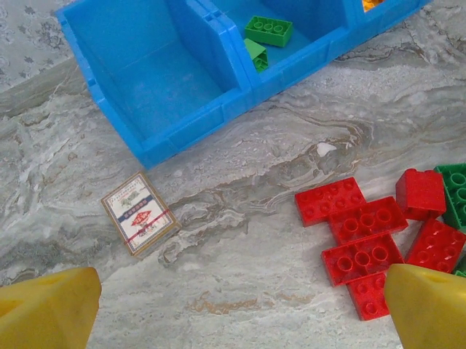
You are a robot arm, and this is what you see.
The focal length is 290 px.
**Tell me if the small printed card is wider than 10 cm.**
No.

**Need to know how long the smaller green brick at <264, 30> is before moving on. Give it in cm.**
7.0 cm.

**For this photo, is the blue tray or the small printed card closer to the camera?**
The small printed card.

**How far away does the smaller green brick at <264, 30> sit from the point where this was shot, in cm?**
41.9 cm.

